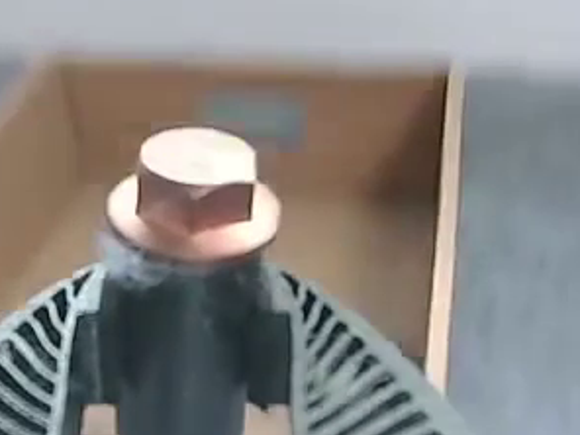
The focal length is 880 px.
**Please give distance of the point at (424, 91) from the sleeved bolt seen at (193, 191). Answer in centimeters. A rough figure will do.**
About 28 cm.

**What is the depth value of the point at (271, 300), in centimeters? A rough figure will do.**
Approximately 12 cm.

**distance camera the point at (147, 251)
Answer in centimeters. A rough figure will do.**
I'd say 11 cm.

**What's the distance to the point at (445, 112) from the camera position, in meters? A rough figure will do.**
Roughly 0.36 m from the viewpoint.

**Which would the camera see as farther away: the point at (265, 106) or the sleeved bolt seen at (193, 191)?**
It's the point at (265, 106).

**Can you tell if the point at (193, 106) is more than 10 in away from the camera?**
Yep.

